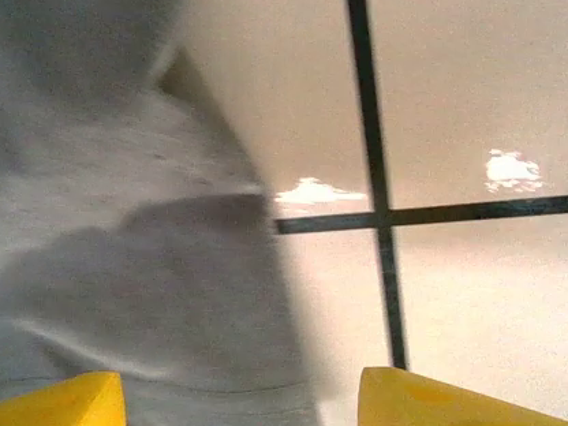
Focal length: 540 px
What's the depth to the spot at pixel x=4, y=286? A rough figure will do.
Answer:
0.15 meters
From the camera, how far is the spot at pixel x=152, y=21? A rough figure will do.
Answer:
0.11 meters
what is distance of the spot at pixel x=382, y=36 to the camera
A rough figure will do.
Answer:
0.10 meters
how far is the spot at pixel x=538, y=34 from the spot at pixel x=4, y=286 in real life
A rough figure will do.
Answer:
0.14 meters
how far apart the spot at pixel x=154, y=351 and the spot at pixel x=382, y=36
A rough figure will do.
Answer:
0.10 meters
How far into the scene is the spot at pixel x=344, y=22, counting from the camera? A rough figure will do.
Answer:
0.10 meters
